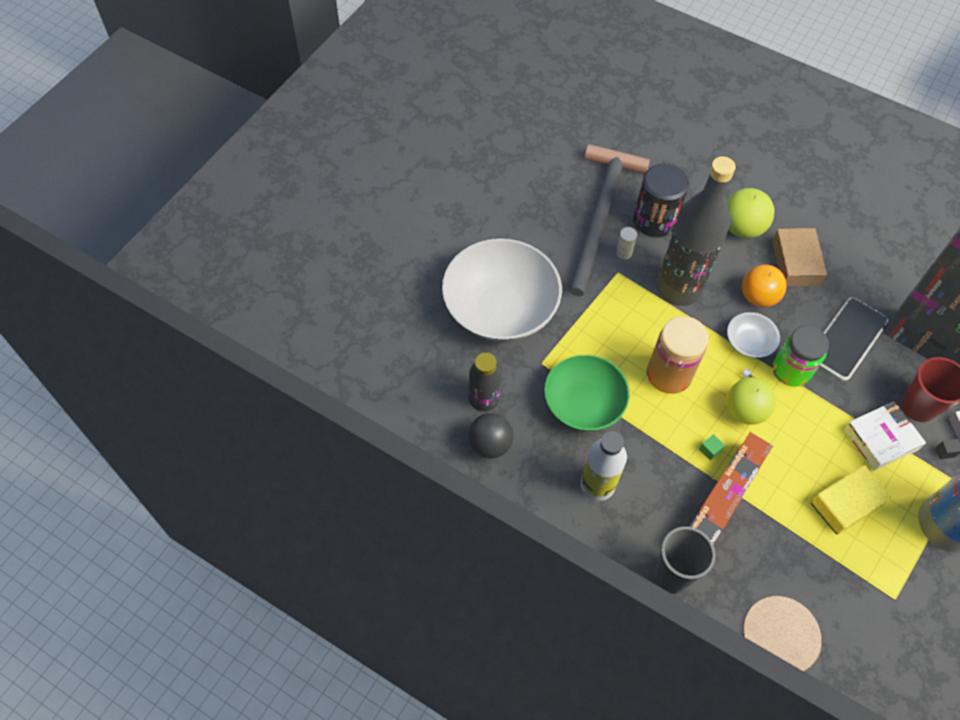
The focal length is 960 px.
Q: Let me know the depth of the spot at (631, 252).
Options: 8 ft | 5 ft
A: 5 ft
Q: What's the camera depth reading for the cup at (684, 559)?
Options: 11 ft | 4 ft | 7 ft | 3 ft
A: 4 ft
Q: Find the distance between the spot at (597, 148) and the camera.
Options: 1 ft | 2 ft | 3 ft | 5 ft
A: 5 ft
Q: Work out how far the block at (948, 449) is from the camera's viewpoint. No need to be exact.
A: 5 ft
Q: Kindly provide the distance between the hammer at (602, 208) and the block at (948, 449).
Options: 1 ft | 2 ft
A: 2 ft
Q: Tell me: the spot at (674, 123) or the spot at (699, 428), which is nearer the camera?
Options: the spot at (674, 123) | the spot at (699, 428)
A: the spot at (699, 428)
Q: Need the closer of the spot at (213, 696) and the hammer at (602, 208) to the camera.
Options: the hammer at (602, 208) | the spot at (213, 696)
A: the hammer at (602, 208)
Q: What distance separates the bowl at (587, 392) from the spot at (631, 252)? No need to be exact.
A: 1 ft
